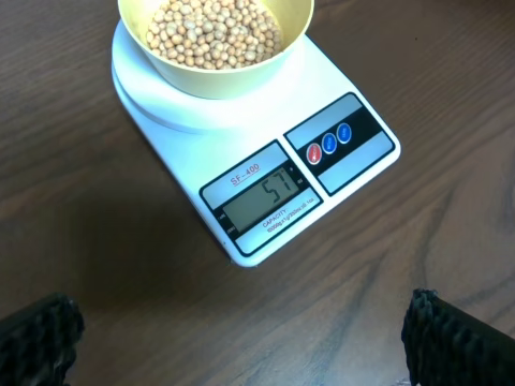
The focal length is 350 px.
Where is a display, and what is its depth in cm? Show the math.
Pixel: (275, 189)
Edge pixels: (231, 220), (291, 178)
Size in pixels = √((291 - 231)² + (220 - 178)²) = 73 px
True size ≈ 5.1 cm
Depth = focal length × true size / size in pixels = 350 × 5.1 / 73 = 24.5 cm
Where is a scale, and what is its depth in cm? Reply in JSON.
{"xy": [269, 153], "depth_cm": 24.5}
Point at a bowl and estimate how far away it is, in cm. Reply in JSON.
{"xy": [205, 84], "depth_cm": 20.6}
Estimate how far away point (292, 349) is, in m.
0.221
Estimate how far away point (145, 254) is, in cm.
23.7
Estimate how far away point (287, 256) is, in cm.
24.1
